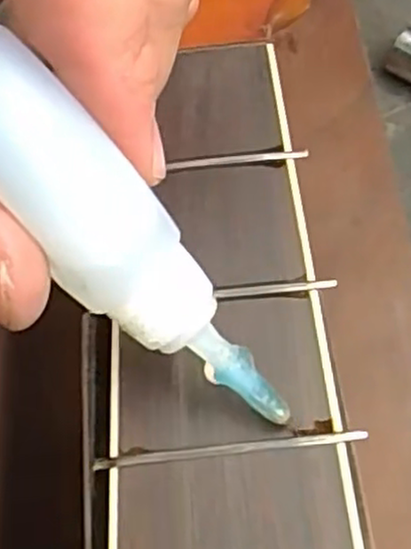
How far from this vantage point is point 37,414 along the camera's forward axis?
251mm

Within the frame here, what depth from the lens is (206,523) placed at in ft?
0.461

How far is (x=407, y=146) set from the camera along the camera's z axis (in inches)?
12.87

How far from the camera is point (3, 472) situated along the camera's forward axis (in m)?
0.249

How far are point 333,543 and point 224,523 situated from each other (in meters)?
0.020

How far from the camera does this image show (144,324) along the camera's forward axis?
0.127 m

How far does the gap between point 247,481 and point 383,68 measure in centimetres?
25.8

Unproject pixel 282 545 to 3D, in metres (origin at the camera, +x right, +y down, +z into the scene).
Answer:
(0.014, 0.049, 0.137)

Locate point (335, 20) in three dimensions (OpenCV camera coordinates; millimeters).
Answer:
(62, -121, 324)

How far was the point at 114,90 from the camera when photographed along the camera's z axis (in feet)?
0.370

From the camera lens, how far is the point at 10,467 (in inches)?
9.82

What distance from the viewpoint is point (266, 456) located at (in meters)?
0.144

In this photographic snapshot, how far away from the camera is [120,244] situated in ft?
0.398

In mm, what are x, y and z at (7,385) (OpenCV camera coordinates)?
(-67, 36, 252)

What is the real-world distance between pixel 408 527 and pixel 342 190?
0.126 metres
